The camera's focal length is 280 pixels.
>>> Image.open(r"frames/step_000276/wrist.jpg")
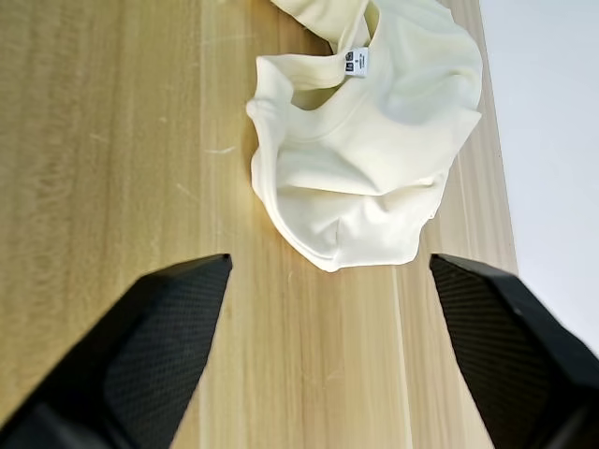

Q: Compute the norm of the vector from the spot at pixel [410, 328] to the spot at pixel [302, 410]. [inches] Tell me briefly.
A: About 6.2 inches, straight-line.
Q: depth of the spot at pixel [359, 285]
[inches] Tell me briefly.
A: Looks like 9.9 inches.
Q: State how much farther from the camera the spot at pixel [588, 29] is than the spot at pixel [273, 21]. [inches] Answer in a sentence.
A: The gap is 10.8 inches.
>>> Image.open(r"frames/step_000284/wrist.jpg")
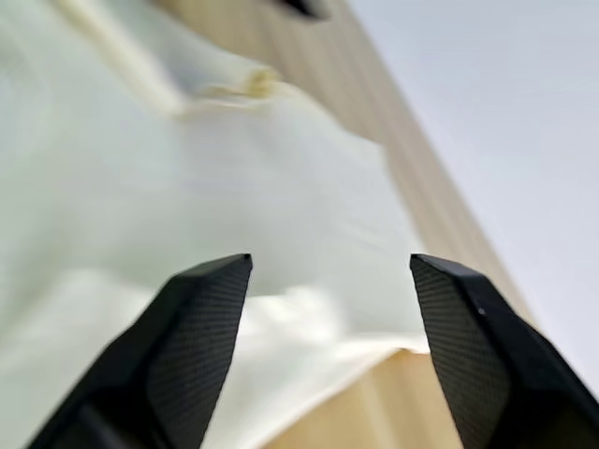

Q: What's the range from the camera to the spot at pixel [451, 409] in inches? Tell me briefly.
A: Estimated at 2.9 inches.
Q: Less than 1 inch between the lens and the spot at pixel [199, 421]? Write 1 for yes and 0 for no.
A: 0
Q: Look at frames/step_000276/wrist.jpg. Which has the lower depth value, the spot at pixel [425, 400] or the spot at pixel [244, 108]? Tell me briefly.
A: Closer: the spot at pixel [244, 108]
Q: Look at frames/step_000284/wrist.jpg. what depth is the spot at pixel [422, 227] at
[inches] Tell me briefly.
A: Maybe 17.9 inches.
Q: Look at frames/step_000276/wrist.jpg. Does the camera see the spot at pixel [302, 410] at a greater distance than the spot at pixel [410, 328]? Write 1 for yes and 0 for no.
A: 0
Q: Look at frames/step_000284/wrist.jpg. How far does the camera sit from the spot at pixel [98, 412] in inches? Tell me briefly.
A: About 1.9 inches.
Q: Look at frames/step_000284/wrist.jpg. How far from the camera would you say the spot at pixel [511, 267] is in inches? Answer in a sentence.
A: It's about 20.7 inches away.
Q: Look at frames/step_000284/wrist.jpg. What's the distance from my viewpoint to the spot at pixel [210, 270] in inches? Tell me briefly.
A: 3.0 inches, roughly.
